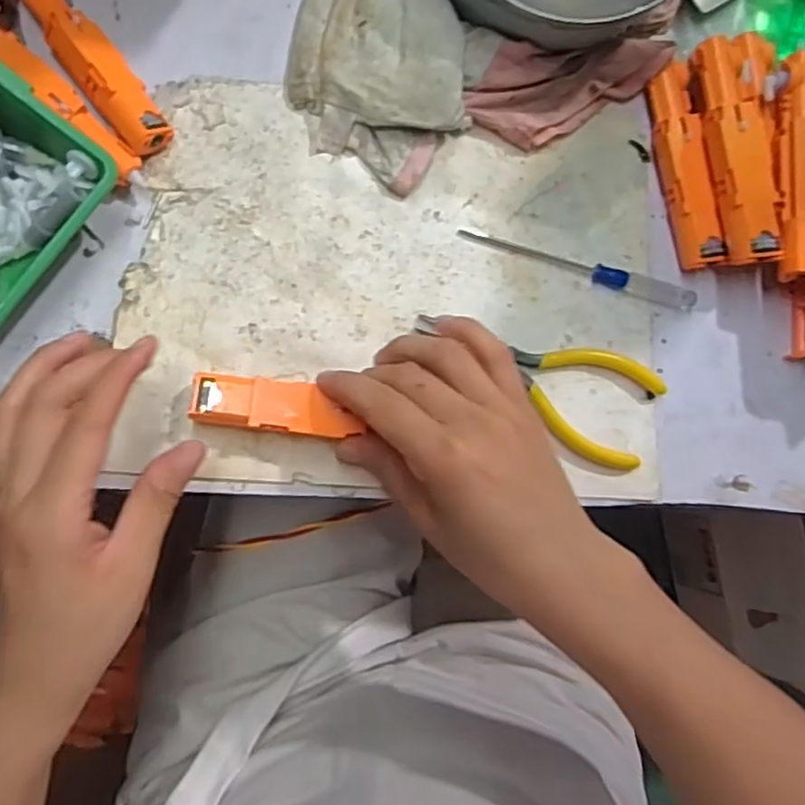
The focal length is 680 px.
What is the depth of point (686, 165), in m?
0.36
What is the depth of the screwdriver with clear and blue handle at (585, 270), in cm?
36.3
